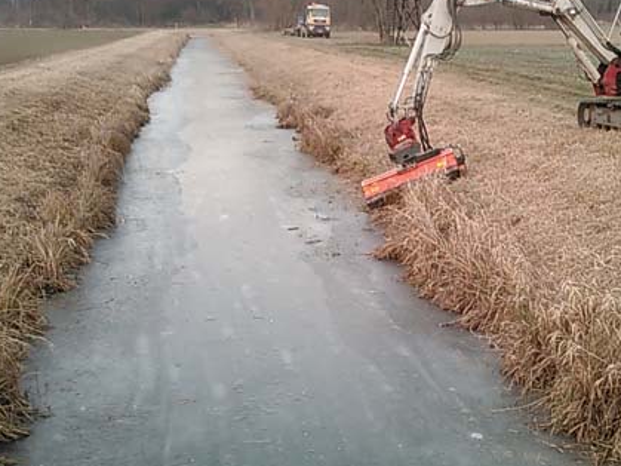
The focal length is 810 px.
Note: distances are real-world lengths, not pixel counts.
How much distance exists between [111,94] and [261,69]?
43.3 feet

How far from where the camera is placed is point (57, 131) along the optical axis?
15.4 m

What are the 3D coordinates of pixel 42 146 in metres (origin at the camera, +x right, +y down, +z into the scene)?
(-4.52, -1.47, 13.97)

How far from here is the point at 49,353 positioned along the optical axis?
683 cm

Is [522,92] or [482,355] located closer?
[482,355]

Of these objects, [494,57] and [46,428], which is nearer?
[46,428]

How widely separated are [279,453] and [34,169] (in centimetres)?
853

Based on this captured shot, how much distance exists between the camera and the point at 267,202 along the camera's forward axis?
467 inches

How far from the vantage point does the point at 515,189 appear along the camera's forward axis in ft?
31.8

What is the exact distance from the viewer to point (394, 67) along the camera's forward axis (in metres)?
28.4

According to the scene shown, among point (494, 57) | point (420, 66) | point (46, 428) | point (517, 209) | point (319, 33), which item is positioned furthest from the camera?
point (319, 33)

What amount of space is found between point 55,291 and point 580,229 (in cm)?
523

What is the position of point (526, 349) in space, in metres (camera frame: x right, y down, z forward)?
(1.65, 0.88, 6.16)

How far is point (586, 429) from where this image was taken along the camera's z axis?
5.21 m

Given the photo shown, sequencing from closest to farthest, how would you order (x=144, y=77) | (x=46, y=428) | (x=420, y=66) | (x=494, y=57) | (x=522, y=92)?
(x=46, y=428)
(x=420, y=66)
(x=522, y=92)
(x=144, y=77)
(x=494, y=57)

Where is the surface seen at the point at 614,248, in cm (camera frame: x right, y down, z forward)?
(275, 14, 723)

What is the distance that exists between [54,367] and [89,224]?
3878 mm

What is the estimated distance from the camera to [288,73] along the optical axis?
29.4 meters

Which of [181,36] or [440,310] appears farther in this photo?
[181,36]

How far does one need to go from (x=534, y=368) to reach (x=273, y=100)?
62.8ft

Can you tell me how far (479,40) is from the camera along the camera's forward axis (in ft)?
184

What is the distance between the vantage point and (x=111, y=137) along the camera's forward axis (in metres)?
15.8

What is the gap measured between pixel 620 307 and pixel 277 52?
36913 mm
